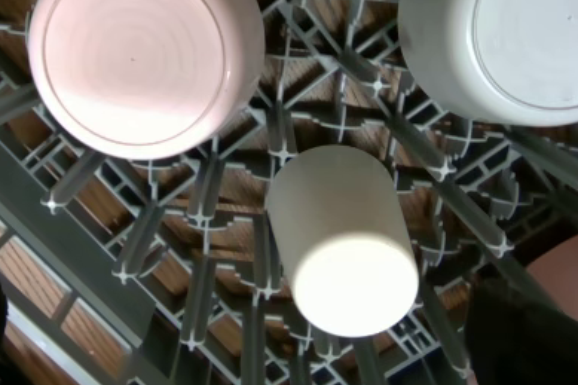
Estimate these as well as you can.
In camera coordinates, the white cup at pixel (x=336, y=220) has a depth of 216 mm.
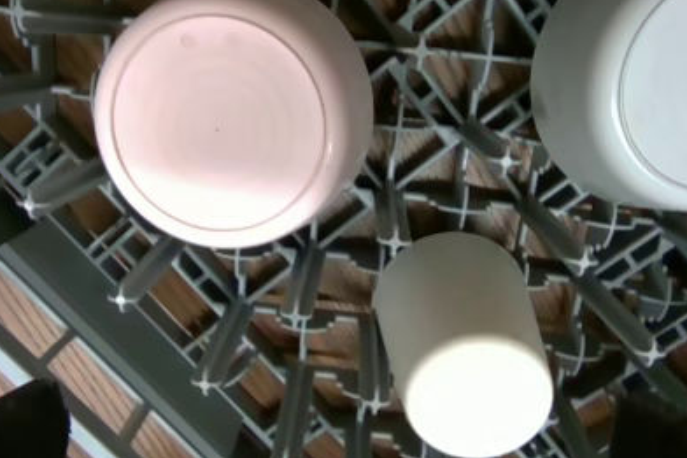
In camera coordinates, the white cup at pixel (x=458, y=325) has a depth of 213 mm.
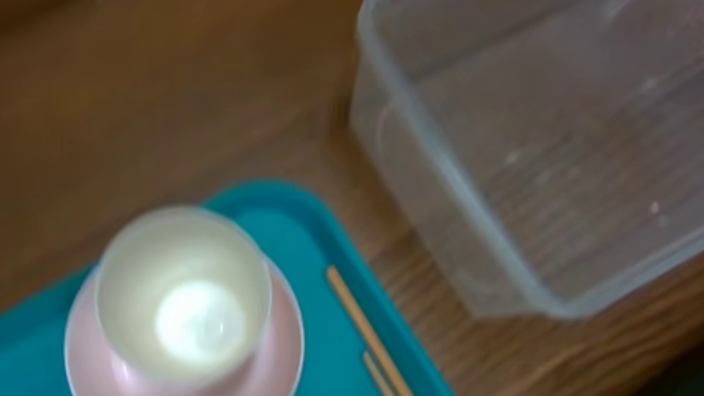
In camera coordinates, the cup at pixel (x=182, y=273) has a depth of 230 mm.
